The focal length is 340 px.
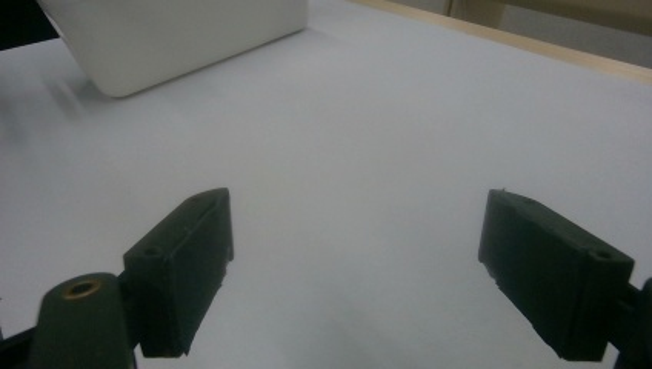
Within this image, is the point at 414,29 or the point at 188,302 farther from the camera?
the point at 414,29

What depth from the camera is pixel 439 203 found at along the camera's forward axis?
0.22 metres

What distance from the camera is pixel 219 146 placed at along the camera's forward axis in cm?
27.2

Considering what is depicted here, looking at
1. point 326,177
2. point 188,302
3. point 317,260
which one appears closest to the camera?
point 188,302

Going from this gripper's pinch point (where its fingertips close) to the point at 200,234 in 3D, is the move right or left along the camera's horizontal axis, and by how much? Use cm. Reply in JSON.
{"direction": "left", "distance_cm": 3.7}

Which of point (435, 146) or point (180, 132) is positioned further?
point (180, 132)

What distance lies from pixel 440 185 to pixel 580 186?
95 millimetres

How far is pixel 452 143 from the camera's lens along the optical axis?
10.45 inches

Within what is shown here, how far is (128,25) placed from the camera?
294mm

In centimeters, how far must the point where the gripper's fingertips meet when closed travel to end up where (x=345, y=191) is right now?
12.1

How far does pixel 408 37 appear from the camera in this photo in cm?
40.9

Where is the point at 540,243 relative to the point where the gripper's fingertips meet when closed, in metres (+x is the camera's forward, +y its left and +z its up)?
(-0.037, -0.040, -0.007)

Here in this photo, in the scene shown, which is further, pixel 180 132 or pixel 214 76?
pixel 214 76

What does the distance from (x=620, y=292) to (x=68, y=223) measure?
0.907ft

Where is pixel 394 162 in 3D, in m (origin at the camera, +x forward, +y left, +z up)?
(0.253, -0.052, 0.017)

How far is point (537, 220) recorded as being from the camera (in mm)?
77

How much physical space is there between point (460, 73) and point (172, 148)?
0.939 ft

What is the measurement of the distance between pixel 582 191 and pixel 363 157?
5.94 inches

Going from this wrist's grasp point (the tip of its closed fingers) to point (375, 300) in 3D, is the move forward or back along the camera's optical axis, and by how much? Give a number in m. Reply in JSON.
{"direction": "forward", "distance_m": 0.066}

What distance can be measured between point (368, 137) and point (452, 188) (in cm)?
7.9

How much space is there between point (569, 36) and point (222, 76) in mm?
2321

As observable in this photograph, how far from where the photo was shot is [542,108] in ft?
0.97

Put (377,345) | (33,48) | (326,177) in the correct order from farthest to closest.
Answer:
(33,48) > (326,177) > (377,345)

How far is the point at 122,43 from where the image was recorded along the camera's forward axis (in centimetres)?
29.7

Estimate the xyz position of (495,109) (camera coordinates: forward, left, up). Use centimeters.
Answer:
(29.5, -15.1, 6.6)

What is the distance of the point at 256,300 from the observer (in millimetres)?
180

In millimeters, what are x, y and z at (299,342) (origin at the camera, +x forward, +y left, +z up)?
(165, 13, -78)
